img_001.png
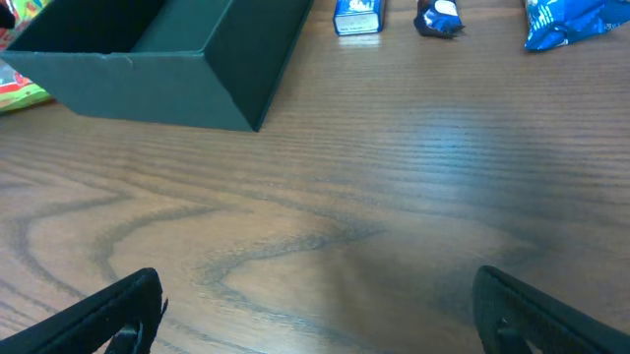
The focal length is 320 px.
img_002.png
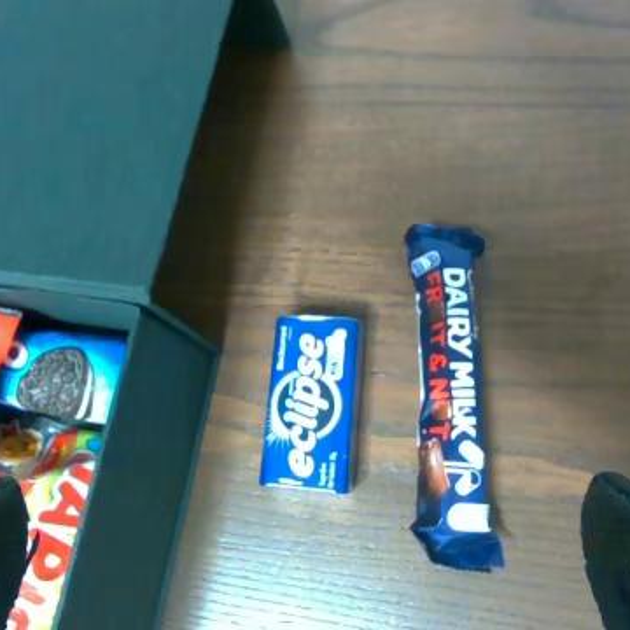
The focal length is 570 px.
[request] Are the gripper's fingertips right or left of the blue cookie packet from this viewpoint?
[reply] right
